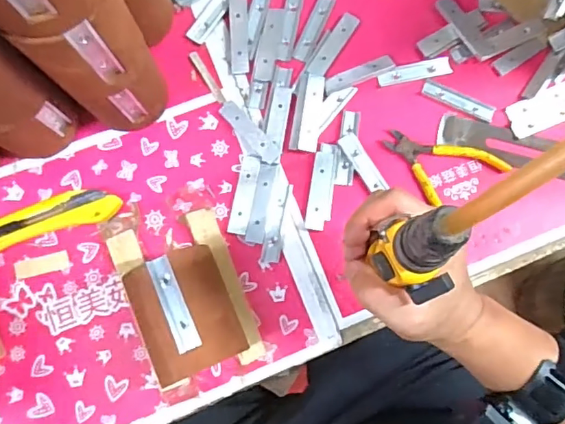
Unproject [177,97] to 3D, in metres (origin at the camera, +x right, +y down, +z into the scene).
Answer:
(-0.107, -0.118, 0.531)

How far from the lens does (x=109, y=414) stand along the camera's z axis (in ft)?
1.56

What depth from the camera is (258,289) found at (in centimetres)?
49.7

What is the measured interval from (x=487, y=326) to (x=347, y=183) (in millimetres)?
202

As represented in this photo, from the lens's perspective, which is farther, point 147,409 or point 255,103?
point 255,103

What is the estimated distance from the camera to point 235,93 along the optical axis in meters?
0.53

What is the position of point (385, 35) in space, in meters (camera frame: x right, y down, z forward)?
(0.110, -0.189, 0.538)

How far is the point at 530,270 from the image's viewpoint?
102.4 cm

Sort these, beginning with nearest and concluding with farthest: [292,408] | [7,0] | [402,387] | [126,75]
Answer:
[7,0], [126,75], [402,387], [292,408]

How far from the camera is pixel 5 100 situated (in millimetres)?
380

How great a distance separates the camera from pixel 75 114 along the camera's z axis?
508 mm

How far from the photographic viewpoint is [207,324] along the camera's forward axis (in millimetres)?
418

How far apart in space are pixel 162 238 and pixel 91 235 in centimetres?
6.8

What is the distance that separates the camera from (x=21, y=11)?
307mm

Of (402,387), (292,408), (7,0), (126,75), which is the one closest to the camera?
(7,0)

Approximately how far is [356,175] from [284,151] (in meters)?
0.08

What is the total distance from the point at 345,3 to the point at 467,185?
0.23m

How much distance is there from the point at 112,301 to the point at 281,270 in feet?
0.53

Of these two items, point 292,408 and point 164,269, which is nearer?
point 164,269

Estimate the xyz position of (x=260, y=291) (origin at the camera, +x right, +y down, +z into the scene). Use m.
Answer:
(-0.021, 0.077, 0.497)

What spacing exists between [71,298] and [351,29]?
385 millimetres

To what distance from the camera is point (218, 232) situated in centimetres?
50.3

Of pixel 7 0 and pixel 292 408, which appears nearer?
pixel 7 0
